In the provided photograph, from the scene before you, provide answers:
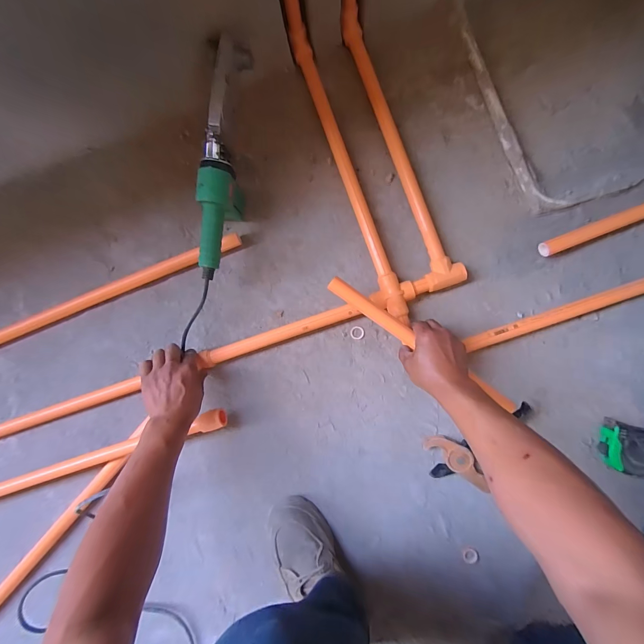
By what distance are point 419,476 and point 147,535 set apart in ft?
1.446

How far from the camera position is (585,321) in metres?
0.563

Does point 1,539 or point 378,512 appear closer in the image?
point 378,512

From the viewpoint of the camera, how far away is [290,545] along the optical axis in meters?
0.549

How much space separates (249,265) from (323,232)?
6.17 inches

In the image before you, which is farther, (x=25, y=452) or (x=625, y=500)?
(x=25, y=452)

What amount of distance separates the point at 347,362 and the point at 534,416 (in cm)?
34.9

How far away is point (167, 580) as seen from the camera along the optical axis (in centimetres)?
61.6

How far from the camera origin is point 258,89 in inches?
24.41

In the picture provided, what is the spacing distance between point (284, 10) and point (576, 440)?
879mm

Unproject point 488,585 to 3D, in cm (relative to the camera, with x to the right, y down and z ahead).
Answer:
(29.4, 46.5, 56.2)

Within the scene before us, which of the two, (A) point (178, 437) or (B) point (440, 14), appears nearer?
(A) point (178, 437)

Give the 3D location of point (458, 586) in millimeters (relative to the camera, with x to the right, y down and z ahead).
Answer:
(245, 474, 572)

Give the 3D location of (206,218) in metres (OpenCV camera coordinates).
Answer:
(-0.186, -0.167, 0.514)

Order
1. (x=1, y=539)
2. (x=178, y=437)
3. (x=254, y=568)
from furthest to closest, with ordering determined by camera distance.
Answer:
(x=1, y=539) → (x=254, y=568) → (x=178, y=437)

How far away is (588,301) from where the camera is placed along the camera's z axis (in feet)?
1.826

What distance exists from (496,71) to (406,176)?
254 mm

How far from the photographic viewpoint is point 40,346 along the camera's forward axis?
63.9 cm

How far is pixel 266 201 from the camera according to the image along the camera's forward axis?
0.620m

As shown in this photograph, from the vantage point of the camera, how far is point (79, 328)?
0.632 m

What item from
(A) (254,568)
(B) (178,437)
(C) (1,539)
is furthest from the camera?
(C) (1,539)

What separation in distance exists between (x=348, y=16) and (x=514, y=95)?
0.327 meters

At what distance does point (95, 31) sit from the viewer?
54.4 cm
